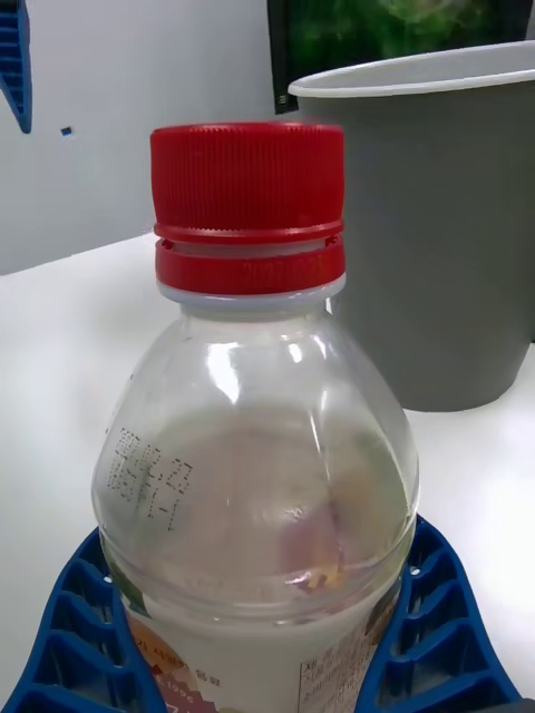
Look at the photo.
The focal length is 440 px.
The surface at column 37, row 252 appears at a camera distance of 1454 millimeters.
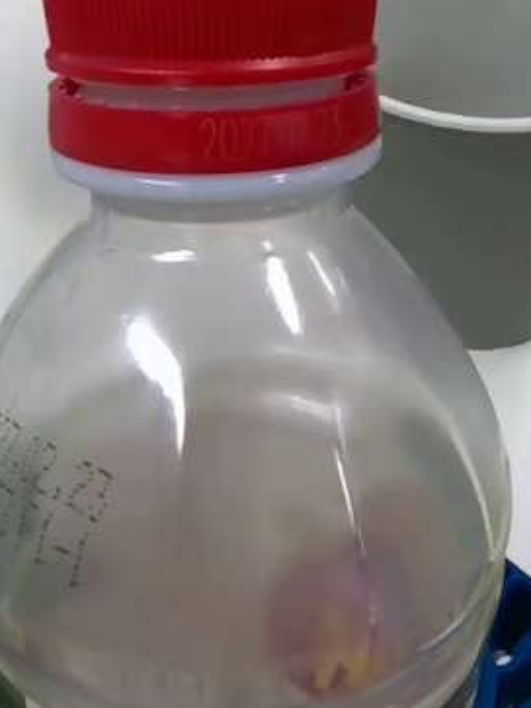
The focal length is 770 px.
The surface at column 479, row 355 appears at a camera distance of 507 millimeters.
